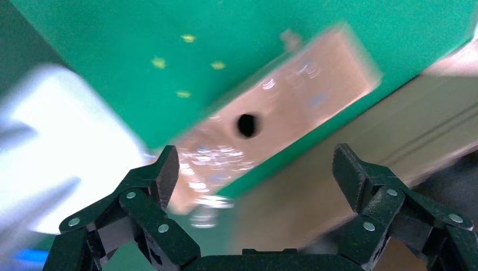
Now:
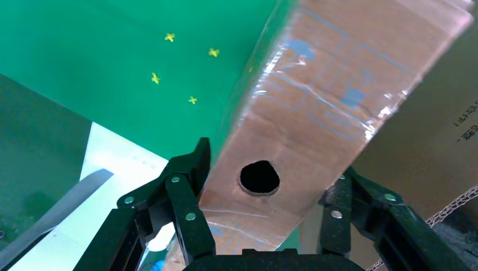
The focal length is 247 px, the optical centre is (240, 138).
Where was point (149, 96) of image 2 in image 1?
[153, 75]
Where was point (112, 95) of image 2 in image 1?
[118, 60]
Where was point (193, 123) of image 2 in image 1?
[183, 112]
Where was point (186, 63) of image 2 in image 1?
[200, 61]
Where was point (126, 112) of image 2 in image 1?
[124, 79]
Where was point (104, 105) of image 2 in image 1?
[105, 66]
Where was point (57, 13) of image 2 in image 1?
out of view
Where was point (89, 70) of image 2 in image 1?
[107, 30]
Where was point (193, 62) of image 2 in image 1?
[206, 63]
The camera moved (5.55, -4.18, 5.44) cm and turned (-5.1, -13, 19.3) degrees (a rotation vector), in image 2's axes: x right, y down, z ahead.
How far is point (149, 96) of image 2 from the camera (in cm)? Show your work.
Match in image 1: (153, 75)
Lens distortion: small
With the camera's turn undone = (153, 75) rotated by (5.1, 13, -19.3) degrees = (192, 78)
Parallax in x = 192 − 149 = 43 px
Pixels from centre = 192 − 240 = -48 px
Depth = (focal length × move right − pixels from centre × move ahead) ÷ parallax = (247 × 5.55 − (-48) × 5.44) ÷ 43 = (1370.85 − (-261.12)) ÷ 43 = 1631.97 ÷ 43 = 38.0 cm
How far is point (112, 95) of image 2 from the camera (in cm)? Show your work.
Match in image 1: (118, 60)
Lens distortion: small
With the camera's turn undone = (118, 60) rotated by (5.1, 13, -19.3) degrees = (158, 77)
Parallax in x = 158 − 112 = 46 px
Pixels from centre = 158 − 240 = -82 px
Depth = (focal length × move right − pixels from centre × move ahead) ÷ parallax = (247 × 5.55 − (-82) × 5.44) ÷ 46 = (1370.85 − (-446.08)) ÷ 46 = 1816.93 ÷ 46 = 39.5 cm
